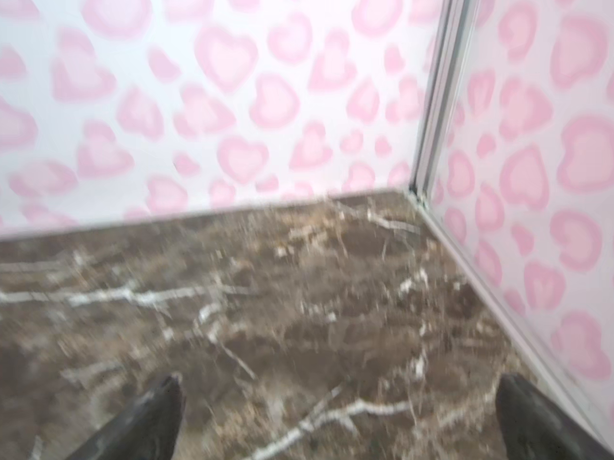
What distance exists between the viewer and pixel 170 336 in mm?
333

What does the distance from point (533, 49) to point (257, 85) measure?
0.330m

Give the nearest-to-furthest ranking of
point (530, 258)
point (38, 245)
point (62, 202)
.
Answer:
point (530, 258) → point (38, 245) → point (62, 202)

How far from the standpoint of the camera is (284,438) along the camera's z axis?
0.262 meters

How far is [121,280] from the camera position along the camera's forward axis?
0.388 m

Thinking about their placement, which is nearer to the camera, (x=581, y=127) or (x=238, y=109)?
(x=581, y=127)

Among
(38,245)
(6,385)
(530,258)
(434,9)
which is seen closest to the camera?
(6,385)

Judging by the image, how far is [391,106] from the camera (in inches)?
18.66

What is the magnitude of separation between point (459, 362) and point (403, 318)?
64 mm

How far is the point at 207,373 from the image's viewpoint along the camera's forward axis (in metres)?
0.304

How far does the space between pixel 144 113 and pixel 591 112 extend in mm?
497

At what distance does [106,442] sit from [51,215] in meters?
0.512

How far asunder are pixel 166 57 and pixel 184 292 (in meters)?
0.260

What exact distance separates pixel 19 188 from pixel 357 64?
18.48 inches

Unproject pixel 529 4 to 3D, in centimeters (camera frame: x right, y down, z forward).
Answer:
(24.2, -23.0, 31.4)

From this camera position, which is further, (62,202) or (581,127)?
(62,202)

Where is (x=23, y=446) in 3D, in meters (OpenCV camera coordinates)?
(-0.208, 0.149, 0.271)

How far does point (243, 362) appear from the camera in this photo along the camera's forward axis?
310 mm

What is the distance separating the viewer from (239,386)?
11.57 inches

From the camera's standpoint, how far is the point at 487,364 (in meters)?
0.296

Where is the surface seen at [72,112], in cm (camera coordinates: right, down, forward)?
(-28.0, -13.5, 41.1)

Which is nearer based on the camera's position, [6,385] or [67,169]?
[6,385]

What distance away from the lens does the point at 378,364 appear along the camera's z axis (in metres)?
0.302
